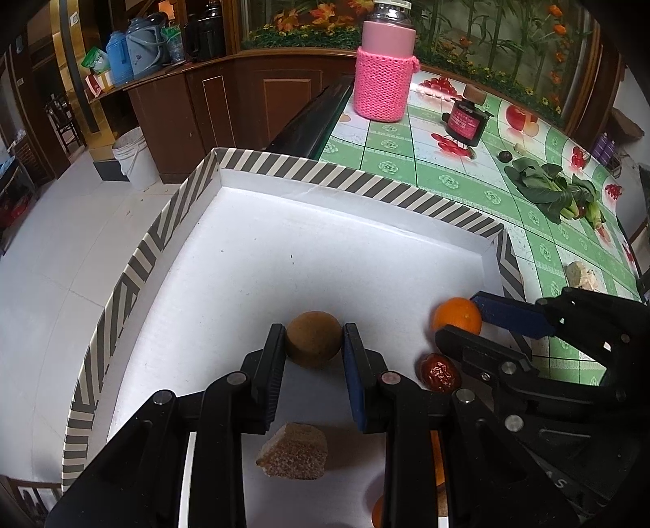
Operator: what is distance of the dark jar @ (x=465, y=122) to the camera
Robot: 10.4 inches
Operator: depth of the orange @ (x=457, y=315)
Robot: 4.7 inches
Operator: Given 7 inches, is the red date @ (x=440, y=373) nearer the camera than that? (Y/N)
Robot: Y
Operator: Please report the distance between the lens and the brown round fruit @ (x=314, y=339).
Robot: 4.2 inches
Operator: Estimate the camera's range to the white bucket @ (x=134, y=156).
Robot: 46.0 inches
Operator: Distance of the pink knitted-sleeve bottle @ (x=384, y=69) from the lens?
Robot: 9.0 inches
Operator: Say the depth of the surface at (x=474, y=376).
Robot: 3.6 inches
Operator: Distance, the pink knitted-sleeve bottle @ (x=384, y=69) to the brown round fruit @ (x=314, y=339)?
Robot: 12.3 inches
